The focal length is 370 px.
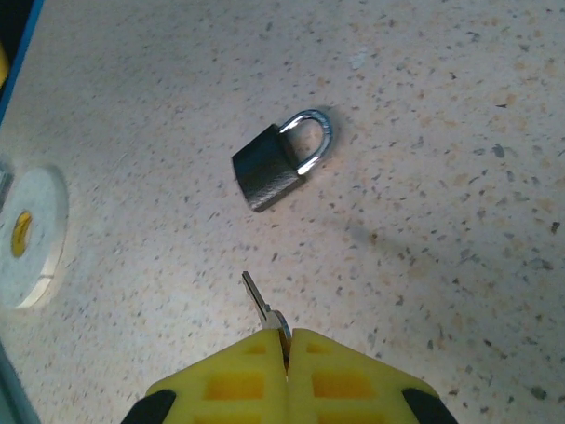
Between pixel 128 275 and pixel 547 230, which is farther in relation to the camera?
pixel 128 275

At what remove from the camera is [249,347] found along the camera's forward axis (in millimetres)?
80

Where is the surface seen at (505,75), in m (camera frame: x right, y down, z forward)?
(0.077, -0.047, 0.124)

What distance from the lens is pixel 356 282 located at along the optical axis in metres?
0.141

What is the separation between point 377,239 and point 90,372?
207 mm

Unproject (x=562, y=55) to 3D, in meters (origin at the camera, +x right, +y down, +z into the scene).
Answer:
(0.090, -0.050, 0.116)

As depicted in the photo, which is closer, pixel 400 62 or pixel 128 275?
pixel 400 62

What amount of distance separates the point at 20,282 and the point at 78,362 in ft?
0.341

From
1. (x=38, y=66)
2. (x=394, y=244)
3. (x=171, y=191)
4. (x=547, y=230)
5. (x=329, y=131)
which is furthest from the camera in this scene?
(x=38, y=66)

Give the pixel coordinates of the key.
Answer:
[261,303]

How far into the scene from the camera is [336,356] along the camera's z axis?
75 millimetres

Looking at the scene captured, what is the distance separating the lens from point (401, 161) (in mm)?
140

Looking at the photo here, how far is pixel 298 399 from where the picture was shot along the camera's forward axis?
0.198 ft

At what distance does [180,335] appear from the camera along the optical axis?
0.192 metres

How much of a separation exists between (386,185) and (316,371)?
0.089 metres

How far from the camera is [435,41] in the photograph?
0.464 feet

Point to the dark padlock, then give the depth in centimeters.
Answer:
[276,165], 16.1 centimeters

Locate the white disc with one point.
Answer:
(28, 235)

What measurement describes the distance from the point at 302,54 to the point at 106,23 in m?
0.233

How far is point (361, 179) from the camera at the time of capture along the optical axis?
5.84 inches
